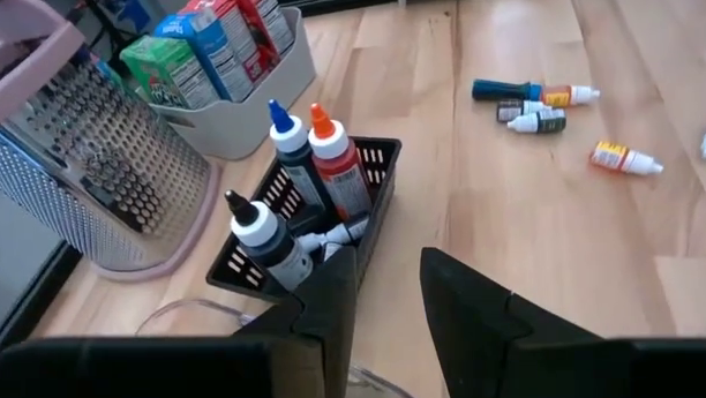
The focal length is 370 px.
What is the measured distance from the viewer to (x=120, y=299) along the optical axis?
1.177 ft

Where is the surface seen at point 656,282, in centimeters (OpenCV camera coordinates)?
(20.4, 5.6, 24.5)

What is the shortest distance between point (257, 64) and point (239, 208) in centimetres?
30.1

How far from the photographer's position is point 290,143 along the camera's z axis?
28.8 cm

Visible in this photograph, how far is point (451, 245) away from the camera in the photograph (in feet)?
0.992

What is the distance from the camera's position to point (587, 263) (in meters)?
0.265

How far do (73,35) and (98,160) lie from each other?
0.098 m

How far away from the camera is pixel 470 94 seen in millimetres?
406

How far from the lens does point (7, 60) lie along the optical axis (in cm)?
30.4

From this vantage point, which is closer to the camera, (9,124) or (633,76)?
(9,124)

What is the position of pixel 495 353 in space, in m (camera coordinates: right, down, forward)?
(0.023, 0.025, 0.061)

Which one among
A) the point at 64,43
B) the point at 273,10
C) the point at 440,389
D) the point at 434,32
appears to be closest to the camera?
the point at 440,389

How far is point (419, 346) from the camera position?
260 mm

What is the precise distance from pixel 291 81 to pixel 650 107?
375 millimetres

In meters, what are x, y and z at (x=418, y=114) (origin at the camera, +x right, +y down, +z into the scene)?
(0.071, -0.092, 0.408)

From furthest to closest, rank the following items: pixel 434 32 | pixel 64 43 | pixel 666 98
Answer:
1. pixel 434 32
2. pixel 666 98
3. pixel 64 43

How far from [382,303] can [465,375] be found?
0.718 ft

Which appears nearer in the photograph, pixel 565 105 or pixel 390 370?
pixel 390 370

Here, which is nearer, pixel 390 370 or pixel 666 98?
pixel 390 370

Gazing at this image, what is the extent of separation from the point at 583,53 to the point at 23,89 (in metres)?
0.499

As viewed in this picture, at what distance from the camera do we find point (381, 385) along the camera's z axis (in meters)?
0.252

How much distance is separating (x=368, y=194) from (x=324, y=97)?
202mm

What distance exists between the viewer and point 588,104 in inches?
13.94
